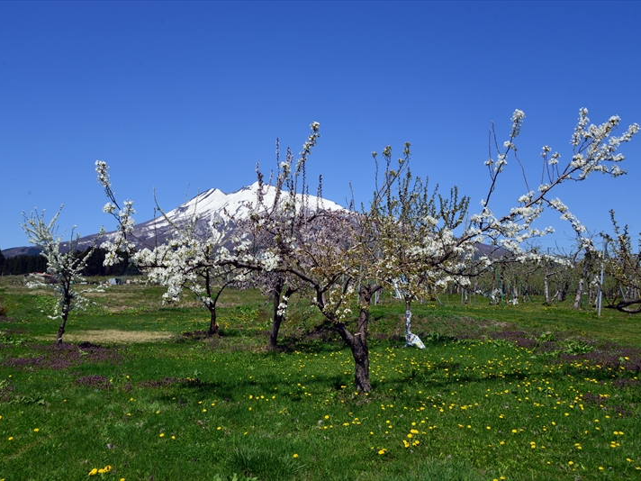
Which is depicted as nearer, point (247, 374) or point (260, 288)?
point (247, 374)

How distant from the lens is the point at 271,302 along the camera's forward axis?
5162 cm

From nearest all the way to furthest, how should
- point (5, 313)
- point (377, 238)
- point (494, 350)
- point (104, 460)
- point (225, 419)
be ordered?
point (104, 460) → point (225, 419) → point (377, 238) → point (494, 350) → point (5, 313)

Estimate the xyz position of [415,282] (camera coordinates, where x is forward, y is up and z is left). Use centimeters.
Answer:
(1271, -118, -267)

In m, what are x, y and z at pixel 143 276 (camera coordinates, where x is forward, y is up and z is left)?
(13.97, -1.12, 5.54)

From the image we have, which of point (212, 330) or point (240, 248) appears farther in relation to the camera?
point (212, 330)

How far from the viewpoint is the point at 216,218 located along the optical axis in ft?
43.1

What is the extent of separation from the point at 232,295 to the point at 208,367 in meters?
47.8

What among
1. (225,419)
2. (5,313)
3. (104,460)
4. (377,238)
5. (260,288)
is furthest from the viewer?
(5,313)

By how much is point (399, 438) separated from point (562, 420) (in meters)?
4.12

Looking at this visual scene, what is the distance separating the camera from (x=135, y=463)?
809 centimetres

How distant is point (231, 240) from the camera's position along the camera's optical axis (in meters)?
12.1

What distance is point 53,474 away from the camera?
760cm

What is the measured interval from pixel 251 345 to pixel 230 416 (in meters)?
13.3

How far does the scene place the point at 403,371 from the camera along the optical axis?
16.6 m

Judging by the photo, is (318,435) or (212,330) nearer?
(318,435)

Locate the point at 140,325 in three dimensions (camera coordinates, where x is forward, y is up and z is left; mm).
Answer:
(35677, -6809, 14357)

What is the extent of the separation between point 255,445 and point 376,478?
8.23 ft

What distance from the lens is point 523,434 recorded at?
9.56 meters

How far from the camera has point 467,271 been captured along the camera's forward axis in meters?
15.4

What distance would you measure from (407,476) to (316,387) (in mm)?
6593

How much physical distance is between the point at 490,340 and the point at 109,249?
19802 millimetres

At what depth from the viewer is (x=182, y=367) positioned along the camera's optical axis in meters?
17.2
